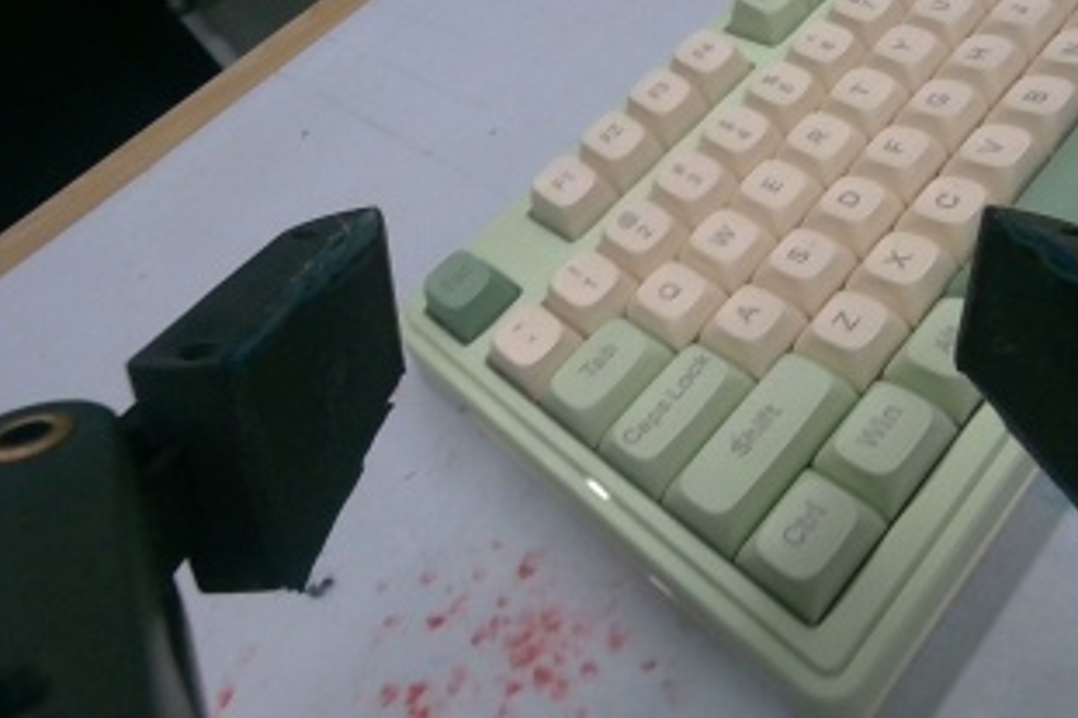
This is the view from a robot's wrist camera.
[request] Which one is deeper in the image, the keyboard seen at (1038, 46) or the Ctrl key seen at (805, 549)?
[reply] The keyboard
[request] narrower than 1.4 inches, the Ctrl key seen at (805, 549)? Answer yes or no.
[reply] Yes
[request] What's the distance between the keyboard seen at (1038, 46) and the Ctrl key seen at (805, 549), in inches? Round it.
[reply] 6 inches
